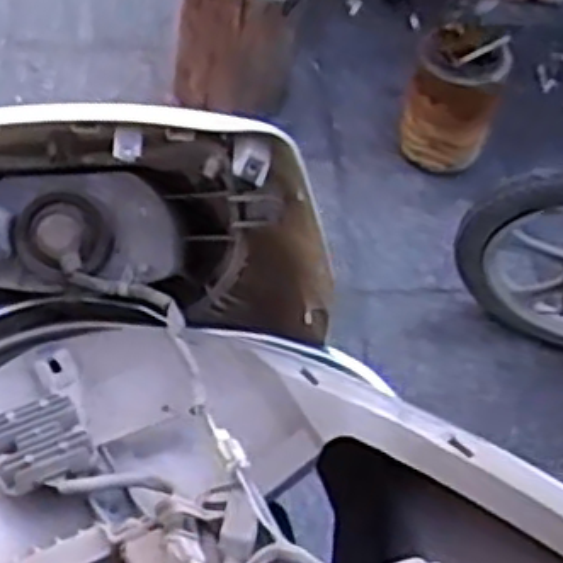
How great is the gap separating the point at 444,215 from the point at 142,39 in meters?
0.691

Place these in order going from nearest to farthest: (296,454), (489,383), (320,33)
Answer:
1. (296,454)
2. (489,383)
3. (320,33)

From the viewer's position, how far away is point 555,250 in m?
1.454

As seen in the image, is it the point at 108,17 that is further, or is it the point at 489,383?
the point at 108,17

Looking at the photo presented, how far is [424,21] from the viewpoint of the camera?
6.872 feet

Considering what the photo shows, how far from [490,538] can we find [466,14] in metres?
1.712

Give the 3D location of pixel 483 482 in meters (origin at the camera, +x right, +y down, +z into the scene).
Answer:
(0.121, 0.121, 0.604)

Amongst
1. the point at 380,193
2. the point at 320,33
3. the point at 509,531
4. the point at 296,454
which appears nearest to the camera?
the point at 509,531

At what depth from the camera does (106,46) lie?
1913 mm

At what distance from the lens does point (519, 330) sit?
61.75 inches

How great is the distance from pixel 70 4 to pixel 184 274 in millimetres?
1335

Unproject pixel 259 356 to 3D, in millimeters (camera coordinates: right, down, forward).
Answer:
(-17, 56, 739)

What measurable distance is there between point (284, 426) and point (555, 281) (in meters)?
0.870

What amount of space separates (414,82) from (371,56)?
0.932 feet

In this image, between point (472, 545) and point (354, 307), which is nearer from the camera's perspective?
point (472, 545)

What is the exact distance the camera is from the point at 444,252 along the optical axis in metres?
1.676

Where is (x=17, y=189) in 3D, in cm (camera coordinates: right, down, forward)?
(-22.0, -7.7, 80.4)

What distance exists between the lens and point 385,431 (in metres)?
0.652

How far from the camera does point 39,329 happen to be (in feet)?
2.913

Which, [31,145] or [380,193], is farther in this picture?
[380,193]

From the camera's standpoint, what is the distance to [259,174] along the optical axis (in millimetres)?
665

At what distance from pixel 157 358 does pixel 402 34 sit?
4.763ft

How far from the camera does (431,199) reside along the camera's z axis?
1.777 metres
